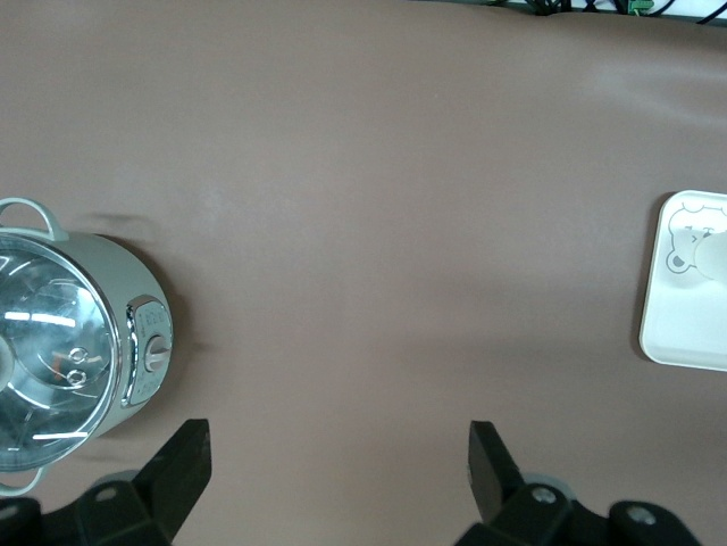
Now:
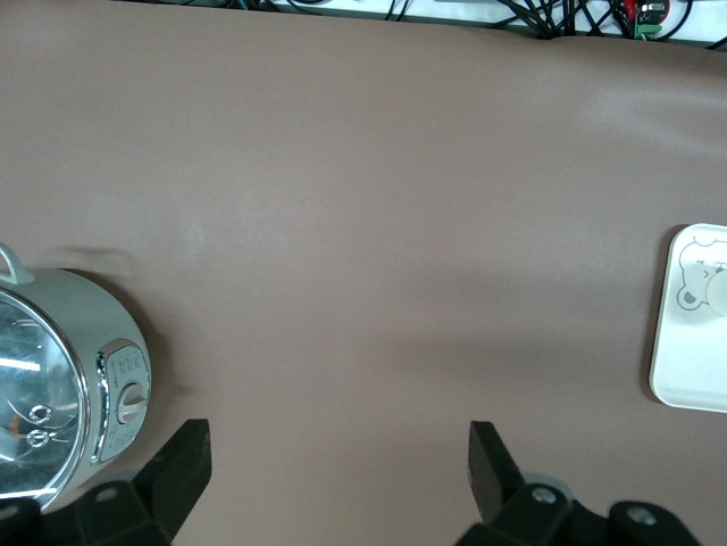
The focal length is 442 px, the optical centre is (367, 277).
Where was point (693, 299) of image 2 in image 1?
[682, 263]
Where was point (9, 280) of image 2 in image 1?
[48, 237]
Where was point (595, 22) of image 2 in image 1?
out of view
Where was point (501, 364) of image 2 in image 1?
[499, 324]
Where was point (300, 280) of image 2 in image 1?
[311, 244]
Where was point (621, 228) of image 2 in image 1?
[614, 195]
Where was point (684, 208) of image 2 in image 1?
[674, 176]
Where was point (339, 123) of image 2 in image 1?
[347, 97]
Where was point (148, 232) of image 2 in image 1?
[169, 200]
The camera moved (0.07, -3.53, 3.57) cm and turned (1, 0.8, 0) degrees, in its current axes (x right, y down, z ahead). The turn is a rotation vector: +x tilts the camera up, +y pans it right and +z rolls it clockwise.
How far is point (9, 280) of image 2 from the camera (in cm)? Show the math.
Match in image 1: (48, 237)
Lens distortion: small
Without the rotation = (48, 237) rotated by (-1, -0.8, 0) degrees = (39, 244)
Disparity in y = 244 - 280 = -36 px
Pixels from centre = 244 - 277 = -33 px
Depth = (focal length * move down - pixels from centre * move ahead) / disparity = (442 * (-3.53) - (-33) * 3.57) / (-36) = (-1560.26 - (-117.81)) / (-36) = -1442.45 / (-36) = 40.1 cm
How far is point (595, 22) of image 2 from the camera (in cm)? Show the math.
Match in image 1: out of view, so can't triangulate
Depth by eye ~ 51.9 cm
